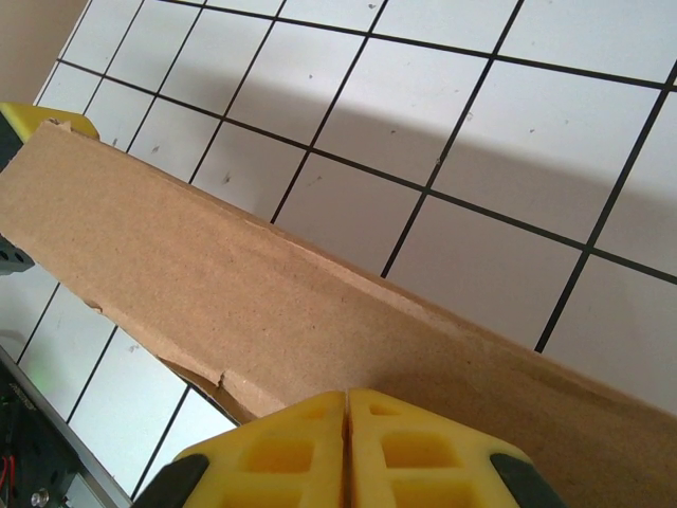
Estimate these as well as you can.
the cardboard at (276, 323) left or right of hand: Left.
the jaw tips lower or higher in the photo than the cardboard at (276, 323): Lower.
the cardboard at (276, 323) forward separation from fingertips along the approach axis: 2.2 centimetres.
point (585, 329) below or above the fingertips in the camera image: Above.
